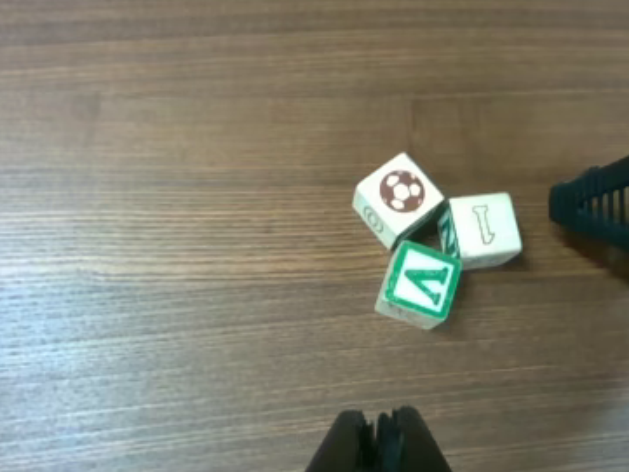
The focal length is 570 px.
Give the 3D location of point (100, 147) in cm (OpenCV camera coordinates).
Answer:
(-10.6, -4.5, 29.8)

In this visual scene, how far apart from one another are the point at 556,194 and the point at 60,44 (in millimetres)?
267

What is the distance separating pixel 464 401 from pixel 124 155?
20.6 cm

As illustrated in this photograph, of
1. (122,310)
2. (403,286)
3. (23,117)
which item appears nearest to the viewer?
(403,286)

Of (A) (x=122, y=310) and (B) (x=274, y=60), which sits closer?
(A) (x=122, y=310)

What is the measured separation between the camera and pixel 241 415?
0.259 meters

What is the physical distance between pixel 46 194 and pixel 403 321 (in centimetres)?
18.4

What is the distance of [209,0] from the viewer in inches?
12.81

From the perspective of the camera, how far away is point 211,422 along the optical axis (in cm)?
25.9

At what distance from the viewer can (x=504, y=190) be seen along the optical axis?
0.294m

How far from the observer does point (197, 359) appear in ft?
0.875

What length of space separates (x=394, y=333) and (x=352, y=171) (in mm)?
86

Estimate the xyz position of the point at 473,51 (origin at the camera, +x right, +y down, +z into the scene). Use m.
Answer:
(0.092, -0.107, 0.319)

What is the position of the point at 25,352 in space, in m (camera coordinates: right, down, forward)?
(-0.128, 0.052, 0.267)

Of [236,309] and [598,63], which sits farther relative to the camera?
[598,63]

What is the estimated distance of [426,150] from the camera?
11.81 inches

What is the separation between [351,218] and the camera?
28.8cm

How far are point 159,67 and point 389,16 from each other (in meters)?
0.131

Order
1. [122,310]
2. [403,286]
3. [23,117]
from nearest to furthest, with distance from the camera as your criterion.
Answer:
[403,286] → [122,310] → [23,117]

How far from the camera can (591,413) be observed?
25.9cm

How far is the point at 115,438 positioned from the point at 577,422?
212mm

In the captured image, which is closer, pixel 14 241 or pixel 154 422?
pixel 154 422

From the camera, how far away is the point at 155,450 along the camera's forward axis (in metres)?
0.255
